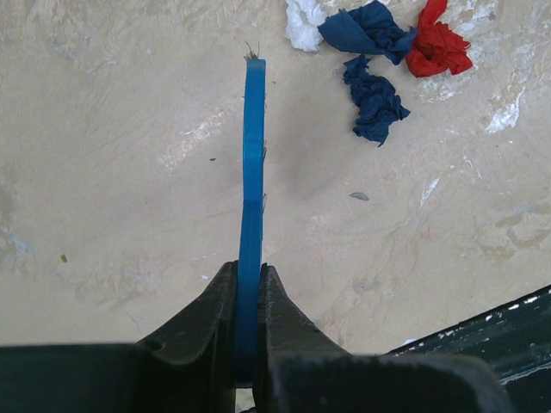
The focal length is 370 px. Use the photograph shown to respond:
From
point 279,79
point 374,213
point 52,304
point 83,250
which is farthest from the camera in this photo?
point 52,304

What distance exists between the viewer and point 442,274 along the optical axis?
298 millimetres

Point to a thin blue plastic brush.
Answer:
(251,164)

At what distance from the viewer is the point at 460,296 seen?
0.30 m

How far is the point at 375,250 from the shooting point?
0.974 feet

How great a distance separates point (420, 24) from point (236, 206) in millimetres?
178

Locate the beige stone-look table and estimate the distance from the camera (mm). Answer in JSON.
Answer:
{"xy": [55, 172], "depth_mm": 301}

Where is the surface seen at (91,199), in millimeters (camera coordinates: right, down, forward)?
(-154, -6, 306)

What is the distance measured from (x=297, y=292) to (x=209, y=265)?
0.258 feet

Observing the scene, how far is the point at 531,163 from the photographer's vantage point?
264 mm

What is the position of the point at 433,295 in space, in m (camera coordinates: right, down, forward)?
(0.130, 0.074, 0.305)

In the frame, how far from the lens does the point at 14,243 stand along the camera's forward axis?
32.8 cm

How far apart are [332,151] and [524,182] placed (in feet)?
0.46

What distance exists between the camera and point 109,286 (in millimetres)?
333

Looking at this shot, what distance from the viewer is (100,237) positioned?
31.8 centimetres

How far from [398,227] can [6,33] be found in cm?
32.9

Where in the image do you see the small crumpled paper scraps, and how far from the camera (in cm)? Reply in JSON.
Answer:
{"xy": [374, 95], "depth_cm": 24.5}

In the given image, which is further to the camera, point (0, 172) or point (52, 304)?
point (52, 304)

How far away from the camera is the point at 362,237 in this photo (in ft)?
0.97

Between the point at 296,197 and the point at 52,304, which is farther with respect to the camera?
the point at 52,304
